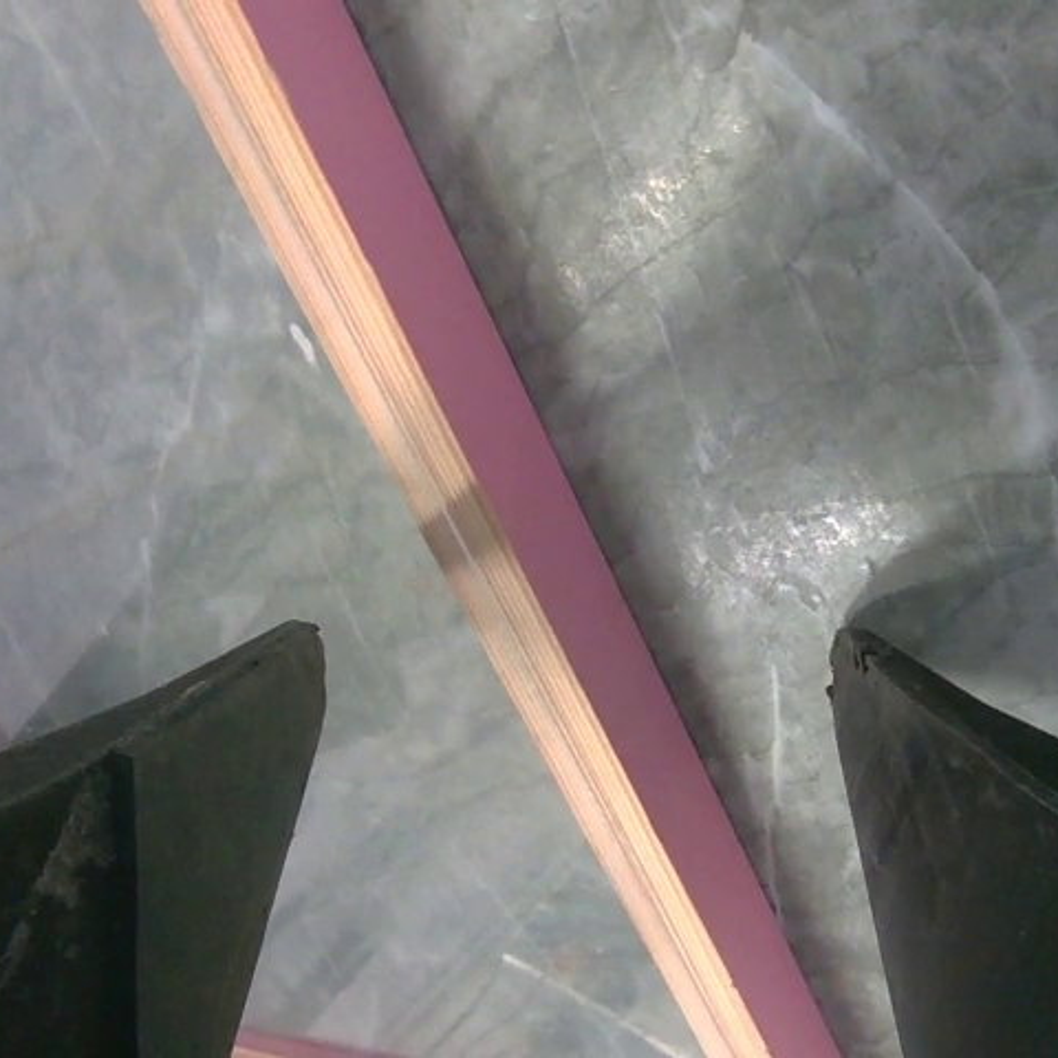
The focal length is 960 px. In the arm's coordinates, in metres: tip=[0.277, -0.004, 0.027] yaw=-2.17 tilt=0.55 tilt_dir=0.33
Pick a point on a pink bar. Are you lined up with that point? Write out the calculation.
Pink bar: at (316, 60)
Going straight down, the gripper lands at: (573, 644)
Offset right in the picture ≈ -0.037 m
Offset up in the picture ≈ 0.081 m
Picture right, in the arm's axes = (cos(yaw), sin(yaw)) = (cos(-2.17), sin(-2.17)) = (-0.564, -0.826)
Picture up, in the arm's axes = (-sin(yaw), cos(yaw)) = (0.826, -0.564)
Move = offset right × picture right + offset up × picture up = -0.037 × (-0.564, -0.826) + 0.081 × (0.826, -0.564) = (0.088, -0.015) m
New position = tip + move = (0.277, -0.004) + (0.088, -0.015) = (0.365, -0.019) m
Distance to move = √(0.088² + (-0.015)²) = 0.089 m
Lined up (within 0.02 m)? 0.089 ≥ 0.02, so no
